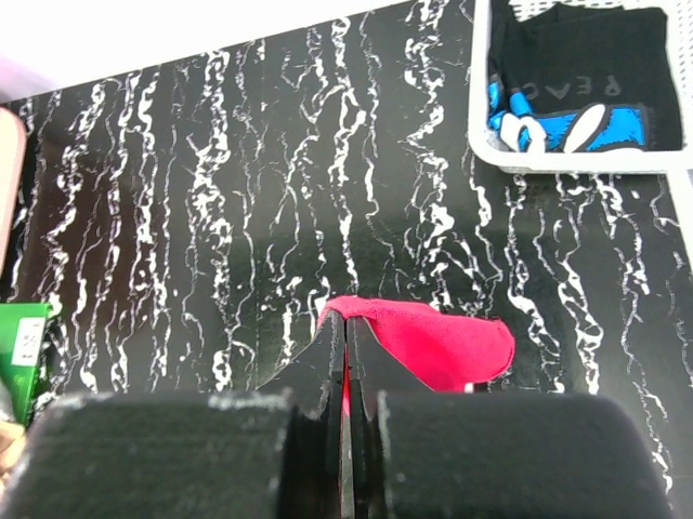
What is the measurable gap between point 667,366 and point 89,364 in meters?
0.737

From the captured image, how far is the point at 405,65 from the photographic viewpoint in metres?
0.604

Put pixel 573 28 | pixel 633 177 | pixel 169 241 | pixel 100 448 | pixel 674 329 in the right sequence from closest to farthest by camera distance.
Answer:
pixel 100 448 < pixel 674 329 < pixel 633 177 < pixel 573 28 < pixel 169 241

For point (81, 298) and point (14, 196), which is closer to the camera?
point (81, 298)

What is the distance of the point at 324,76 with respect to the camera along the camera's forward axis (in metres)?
0.635

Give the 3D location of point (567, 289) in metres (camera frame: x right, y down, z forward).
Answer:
(0.247, 0.029, 0.479)

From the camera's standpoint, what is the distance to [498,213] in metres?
0.520

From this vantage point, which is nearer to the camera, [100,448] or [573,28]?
[100,448]

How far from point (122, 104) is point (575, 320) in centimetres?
77.2

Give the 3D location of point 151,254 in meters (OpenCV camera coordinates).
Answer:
(-0.301, -0.014, 0.635)

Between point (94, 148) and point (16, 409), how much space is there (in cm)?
42.6

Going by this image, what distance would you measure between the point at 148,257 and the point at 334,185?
0.989 feet

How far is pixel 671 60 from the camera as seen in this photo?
1.602ft

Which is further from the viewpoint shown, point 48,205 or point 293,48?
point 48,205

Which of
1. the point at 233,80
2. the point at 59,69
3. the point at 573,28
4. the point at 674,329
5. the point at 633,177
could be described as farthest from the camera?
the point at 59,69

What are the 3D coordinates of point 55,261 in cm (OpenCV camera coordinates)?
(-47.8, -0.5, 67.9)

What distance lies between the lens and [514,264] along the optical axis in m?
0.500

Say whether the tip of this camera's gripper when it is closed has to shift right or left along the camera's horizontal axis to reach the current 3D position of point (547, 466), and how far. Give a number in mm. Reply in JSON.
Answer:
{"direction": "right", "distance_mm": 16}

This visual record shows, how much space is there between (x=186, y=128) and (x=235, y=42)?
0.166 metres

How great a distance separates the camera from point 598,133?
46.8 centimetres

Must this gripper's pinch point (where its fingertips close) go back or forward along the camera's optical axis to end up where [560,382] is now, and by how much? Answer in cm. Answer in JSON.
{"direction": "forward", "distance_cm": 30.9}

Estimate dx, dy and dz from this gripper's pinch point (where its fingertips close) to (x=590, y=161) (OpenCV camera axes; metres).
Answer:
(0.234, -0.119, 0.257)

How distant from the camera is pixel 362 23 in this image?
64.1cm

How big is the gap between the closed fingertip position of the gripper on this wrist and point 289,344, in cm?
41.3

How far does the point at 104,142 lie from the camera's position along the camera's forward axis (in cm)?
71.6

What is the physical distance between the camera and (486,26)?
1.545 feet

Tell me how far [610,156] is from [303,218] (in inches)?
14.38
